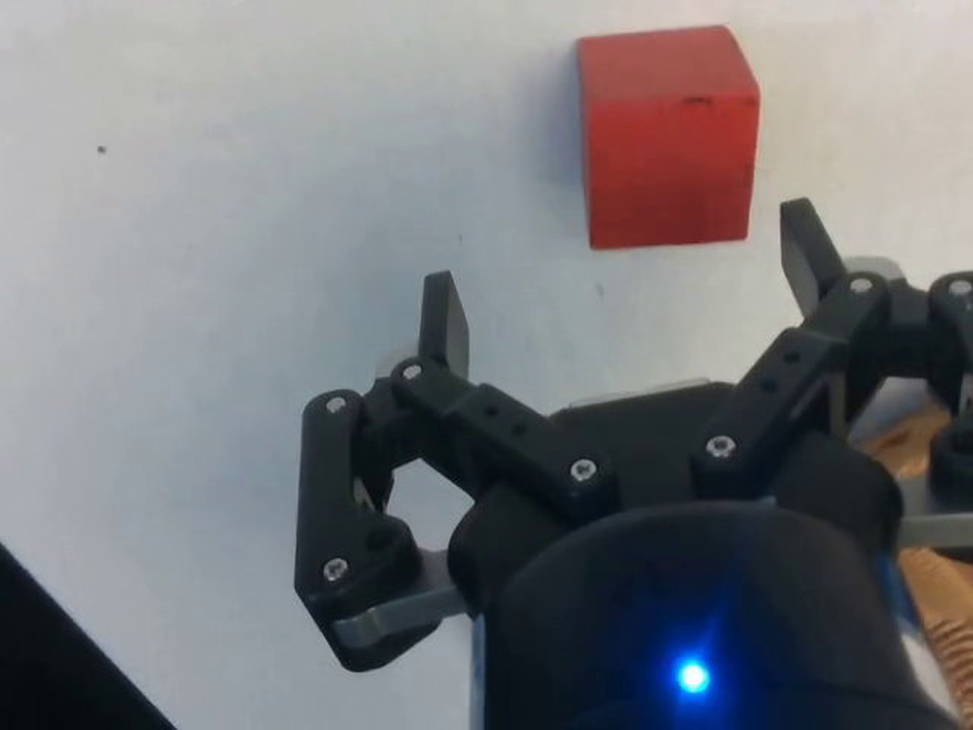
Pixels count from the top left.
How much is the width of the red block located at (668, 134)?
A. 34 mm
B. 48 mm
B

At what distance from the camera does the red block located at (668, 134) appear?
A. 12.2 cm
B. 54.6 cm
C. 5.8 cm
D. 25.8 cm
D

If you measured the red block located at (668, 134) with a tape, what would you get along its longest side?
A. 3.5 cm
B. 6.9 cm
B

